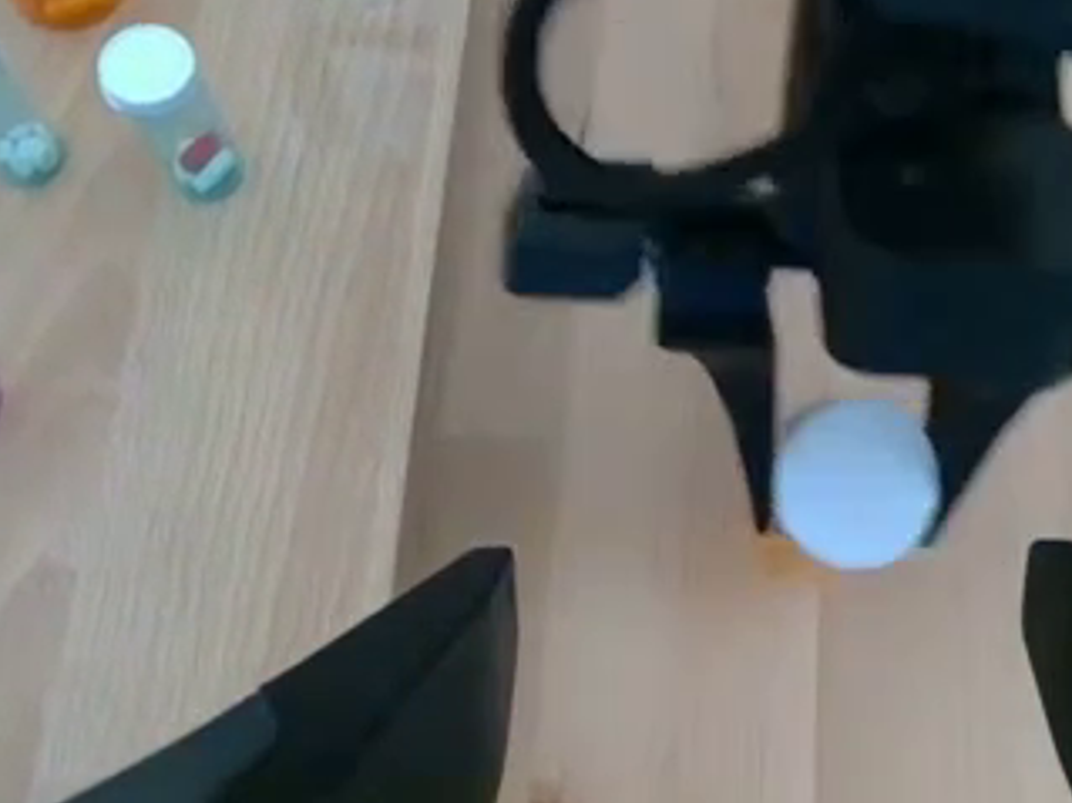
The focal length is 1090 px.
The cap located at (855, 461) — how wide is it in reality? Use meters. ~0.044 m.
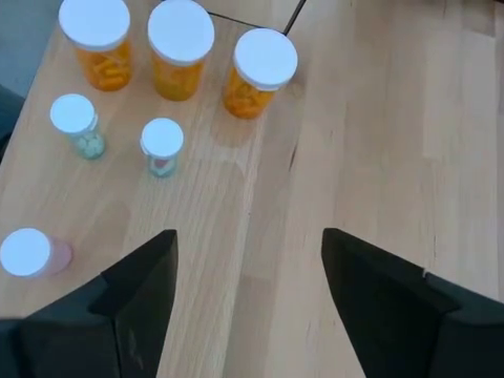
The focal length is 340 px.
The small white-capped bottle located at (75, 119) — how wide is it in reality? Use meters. ~0.021 m.
